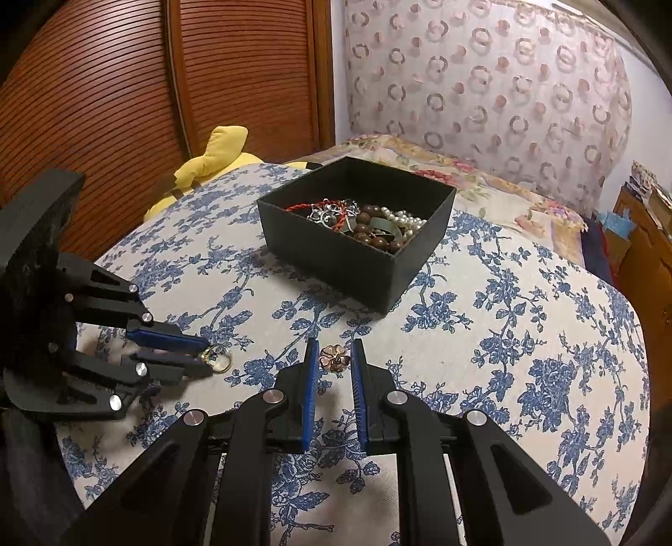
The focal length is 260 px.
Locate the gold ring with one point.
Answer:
(219,357)

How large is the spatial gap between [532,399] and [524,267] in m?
0.14

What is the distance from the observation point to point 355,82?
5.536ft

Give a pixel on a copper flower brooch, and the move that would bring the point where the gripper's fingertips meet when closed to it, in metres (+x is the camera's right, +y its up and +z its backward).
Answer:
(333, 357), offset (-0.002, 0.000, 0.005)

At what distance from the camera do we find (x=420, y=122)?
164.9cm

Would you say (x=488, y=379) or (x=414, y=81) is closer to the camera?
(x=488, y=379)

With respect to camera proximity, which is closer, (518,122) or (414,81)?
(518,122)

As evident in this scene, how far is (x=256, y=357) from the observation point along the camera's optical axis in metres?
0.17

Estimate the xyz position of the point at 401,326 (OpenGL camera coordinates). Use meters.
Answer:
(0.047, -0.030, -0.177)

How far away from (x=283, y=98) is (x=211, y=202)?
0.93 meters

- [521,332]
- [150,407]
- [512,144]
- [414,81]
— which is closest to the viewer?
[150,407]

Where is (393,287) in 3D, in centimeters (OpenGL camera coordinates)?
(3.8, -0.3, -16.6)

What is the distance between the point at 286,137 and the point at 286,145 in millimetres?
44

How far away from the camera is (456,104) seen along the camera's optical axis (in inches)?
55.00

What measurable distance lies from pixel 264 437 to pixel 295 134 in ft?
4.26

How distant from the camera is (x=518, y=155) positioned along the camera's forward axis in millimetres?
1348

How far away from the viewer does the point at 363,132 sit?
6.506ft

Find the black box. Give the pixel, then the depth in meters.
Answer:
[345,261], 0.172 meters

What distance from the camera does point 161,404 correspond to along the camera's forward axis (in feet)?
0.45

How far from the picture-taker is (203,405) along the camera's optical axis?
139 mm
